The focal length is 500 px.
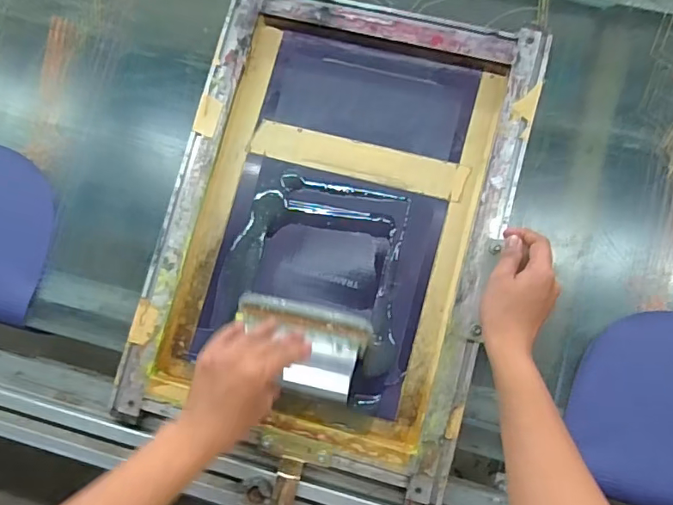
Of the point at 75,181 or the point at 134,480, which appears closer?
the point at 134,480

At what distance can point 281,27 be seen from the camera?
2.133ft

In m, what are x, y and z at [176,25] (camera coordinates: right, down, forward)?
(-0.215, -0.303, 0.675)

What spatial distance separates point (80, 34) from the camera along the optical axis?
2.242ft

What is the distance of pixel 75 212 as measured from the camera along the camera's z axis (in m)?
0.64

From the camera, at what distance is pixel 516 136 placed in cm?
61.0

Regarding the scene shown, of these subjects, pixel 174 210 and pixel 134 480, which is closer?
pixel 134 480

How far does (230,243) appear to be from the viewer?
0.62 m

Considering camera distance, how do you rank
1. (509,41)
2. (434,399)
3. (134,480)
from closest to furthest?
(134,480)
(434,399)
(509,41)

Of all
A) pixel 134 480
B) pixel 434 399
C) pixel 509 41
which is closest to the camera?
pixel 134 480

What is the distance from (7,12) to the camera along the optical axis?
693 millimetres

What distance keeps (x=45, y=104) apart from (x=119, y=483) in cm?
52.9

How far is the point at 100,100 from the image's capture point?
26.10 inches

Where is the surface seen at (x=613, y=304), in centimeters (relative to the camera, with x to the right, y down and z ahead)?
(33.3, 6.4, 60.8)

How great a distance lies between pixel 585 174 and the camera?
655mm

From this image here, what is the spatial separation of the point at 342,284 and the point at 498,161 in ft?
0.78

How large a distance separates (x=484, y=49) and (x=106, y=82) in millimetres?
491

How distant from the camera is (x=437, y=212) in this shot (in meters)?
0.62

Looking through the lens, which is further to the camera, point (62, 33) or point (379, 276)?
point (62, 33)

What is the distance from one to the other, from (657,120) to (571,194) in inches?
5.41

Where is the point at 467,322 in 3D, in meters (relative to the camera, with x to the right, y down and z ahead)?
(0.150, 0.081, 0.574)

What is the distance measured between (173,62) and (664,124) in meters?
0.63

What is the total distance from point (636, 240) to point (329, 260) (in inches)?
14.78
